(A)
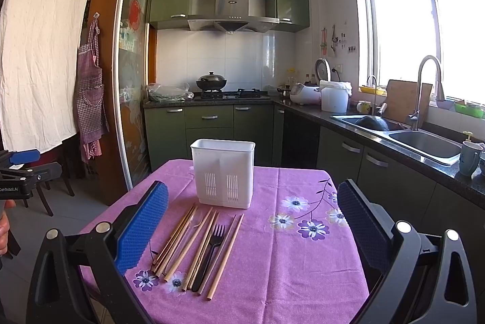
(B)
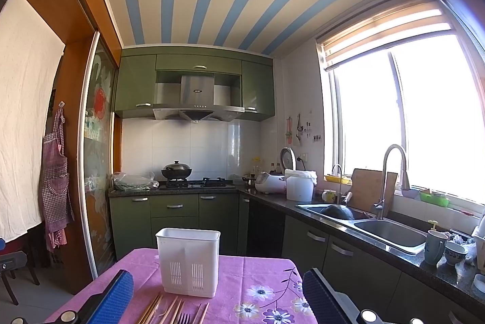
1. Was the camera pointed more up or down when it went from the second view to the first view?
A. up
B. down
B. down
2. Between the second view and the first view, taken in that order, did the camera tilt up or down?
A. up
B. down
B. down
